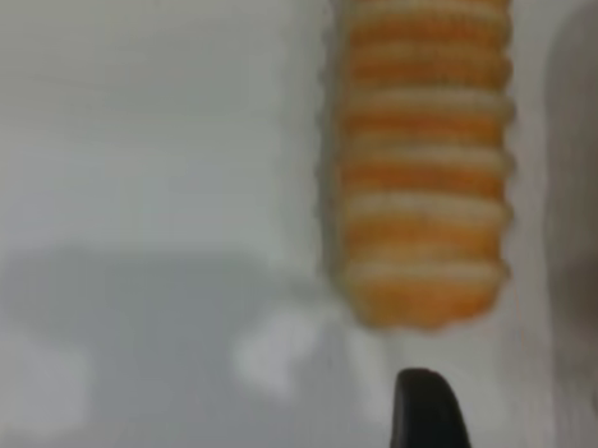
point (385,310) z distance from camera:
27 centimeters
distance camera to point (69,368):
27 centimeters
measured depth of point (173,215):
29 centimeters
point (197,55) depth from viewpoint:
30 centimeters
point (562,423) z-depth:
30 centimeters
